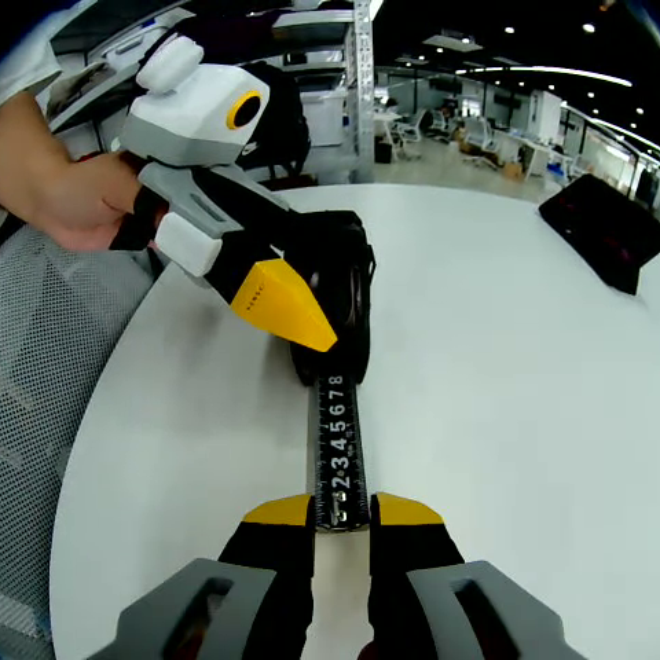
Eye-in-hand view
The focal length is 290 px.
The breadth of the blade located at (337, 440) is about 1.9 cm.
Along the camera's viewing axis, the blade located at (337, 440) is 12.6 cm out.
